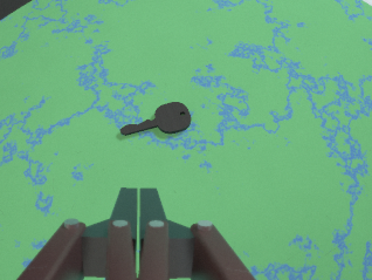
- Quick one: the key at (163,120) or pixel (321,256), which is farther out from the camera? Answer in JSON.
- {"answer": "key at (163,120)"}
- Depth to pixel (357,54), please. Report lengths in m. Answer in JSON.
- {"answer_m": 0.299}
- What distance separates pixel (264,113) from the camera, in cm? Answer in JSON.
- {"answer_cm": 25.7}
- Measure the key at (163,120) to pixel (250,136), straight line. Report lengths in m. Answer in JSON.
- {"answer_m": 0.070}
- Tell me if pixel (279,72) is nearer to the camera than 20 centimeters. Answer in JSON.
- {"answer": false}
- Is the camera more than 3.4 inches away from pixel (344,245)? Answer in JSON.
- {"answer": true}
